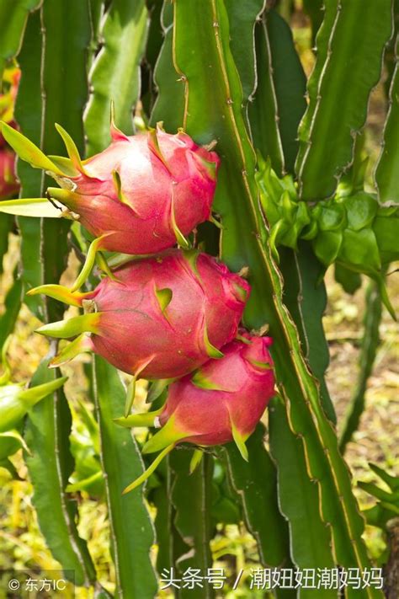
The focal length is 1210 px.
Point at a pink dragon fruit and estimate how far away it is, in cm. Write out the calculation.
Position in the image: (155, 313)
Endpoints: (40, 332), (246, 298)
Size in the image = √((246 - 40)² + (332 - 298)²) = 209 px
Real size ≈ 14.5 cm
Distance = focal length × real size / size in the image = 1210 × 14.5 / 209 = 83.9 cm
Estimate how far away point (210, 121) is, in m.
0.888
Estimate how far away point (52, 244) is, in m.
1.103
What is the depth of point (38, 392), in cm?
108.3
